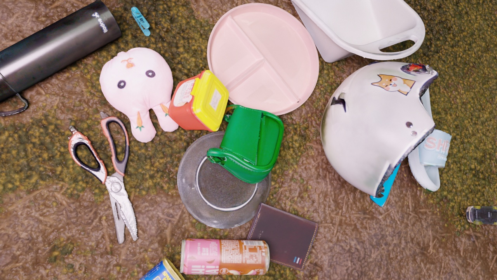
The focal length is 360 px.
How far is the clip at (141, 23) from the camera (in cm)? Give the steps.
Edges: (132, 6), (150, 34)
Real span ≈ 6.0 cm
Span in pixels = √((150 - 132)² + (34 - 6)²) = 33 px
Distance = focal length · real span / span in pixels = 360 · 6.0 / 33 = 65.5 cm
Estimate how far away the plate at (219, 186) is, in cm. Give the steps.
Edges: (184, 153), (254, 215)
Real span ≈ 17.1 cm
Span in pixels = √((254 - 184)² + (215 - 153)²) = 94 px
Distance = focal length · real span / span in pixels = 360 · 17.1 / 94 = 65.5 cm
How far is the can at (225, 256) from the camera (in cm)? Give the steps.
Edges: (180, 256), (269, 258)
Real span ≈ 15.1 cm
Span in pixels = √((269 - 180)² + (258 - 256)²) = 89 px
Distance = focal length · real span / span in pixels = 360 · 15.1 / 89 = 61.1 cm
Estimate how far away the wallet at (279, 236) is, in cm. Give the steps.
Edges: (251, 226), (311, 248)
Real span ≈ 11.8 cm
Span in pixels = √((311 - 251)² + (248 - 226)²) = 64 px
Distance = focal length · real span / span in pixels = 360 · 11.8 / 64 = 66.4 cm
